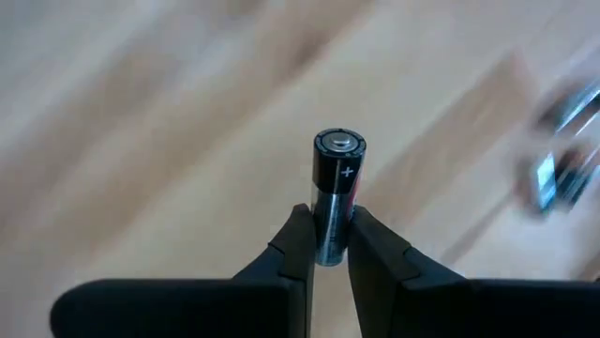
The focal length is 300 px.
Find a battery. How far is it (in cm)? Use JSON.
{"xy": [340, 145], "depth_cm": 7.9}
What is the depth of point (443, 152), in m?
0.23
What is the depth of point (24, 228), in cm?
17.6
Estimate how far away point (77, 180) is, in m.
0.18
